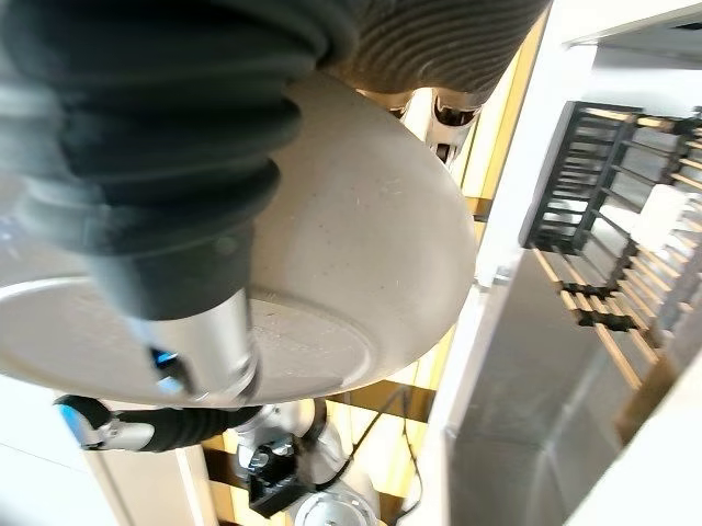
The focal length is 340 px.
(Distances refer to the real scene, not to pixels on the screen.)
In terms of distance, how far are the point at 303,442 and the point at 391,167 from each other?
0.383 m

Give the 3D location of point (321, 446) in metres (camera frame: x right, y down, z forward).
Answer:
(-0.015, 0.197, 0.408)

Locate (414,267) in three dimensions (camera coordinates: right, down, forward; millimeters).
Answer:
(27, -4, 118)

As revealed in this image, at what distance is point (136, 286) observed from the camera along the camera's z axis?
6.5cm

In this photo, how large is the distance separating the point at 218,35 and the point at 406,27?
0.049 metres

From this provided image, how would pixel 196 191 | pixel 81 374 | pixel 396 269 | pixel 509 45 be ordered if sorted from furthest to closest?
pixel 81 374 > pixel 396 269 > pixel 509 45 > pixel 196 191

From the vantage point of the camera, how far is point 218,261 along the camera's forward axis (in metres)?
0.069

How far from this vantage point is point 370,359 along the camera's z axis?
13.9 cm

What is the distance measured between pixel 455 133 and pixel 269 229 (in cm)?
8.9

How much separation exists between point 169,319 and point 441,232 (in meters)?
0.087

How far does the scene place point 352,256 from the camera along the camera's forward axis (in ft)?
0.333

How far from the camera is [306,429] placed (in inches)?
16.00

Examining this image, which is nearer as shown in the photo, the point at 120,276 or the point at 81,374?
the point at 120,276

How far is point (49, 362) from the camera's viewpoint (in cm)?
14.5

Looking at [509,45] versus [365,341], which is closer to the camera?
[509,45]

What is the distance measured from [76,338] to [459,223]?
144mm

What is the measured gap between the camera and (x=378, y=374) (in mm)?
151

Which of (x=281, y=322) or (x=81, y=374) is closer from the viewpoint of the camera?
(x=281, y=322)

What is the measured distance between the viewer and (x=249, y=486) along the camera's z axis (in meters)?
0.373

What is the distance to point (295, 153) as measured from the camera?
0.267ft

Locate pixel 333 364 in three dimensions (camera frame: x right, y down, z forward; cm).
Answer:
(0.0, 3.7, 15.1)

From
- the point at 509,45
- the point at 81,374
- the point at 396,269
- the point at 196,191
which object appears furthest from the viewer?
the point at 81,374

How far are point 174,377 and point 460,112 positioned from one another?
0.126 metres
